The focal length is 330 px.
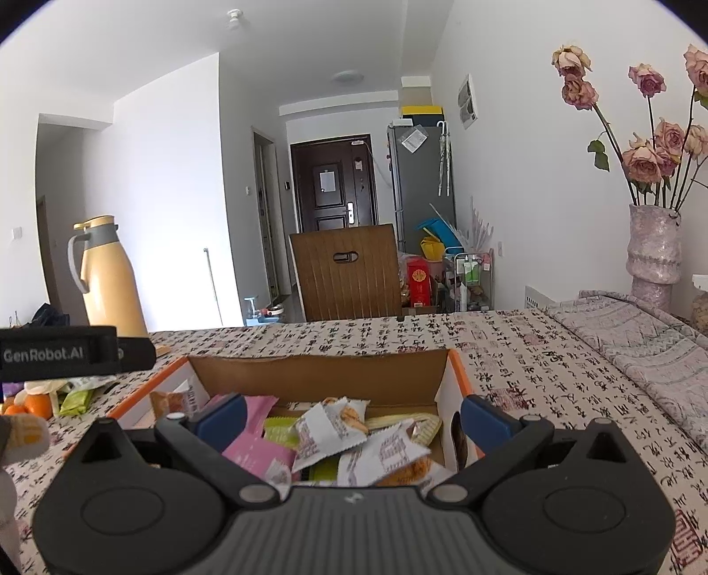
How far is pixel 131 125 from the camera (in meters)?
2.242

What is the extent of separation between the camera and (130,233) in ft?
8.483

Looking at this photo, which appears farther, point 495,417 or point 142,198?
point 142,198

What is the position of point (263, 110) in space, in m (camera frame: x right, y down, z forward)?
(-1.107, -2.536, 3.305)

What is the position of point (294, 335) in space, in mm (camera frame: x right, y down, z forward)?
(-115, 31, 620)

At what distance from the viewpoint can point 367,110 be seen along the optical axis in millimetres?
3932

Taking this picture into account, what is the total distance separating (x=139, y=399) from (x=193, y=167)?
278.8 centimetres

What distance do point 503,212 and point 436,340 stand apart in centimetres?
142.0

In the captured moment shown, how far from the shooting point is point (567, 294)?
1.026 meters

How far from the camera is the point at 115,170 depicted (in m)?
2.387

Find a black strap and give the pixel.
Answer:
(58, 354)

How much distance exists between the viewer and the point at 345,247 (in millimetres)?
1180

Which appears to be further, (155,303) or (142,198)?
(155,303)

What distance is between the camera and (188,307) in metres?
2.778

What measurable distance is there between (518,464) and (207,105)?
3.147 metres

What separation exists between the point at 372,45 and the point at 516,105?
2.104 m

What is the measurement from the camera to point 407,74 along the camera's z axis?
2851 mm

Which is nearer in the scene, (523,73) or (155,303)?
(523,73)
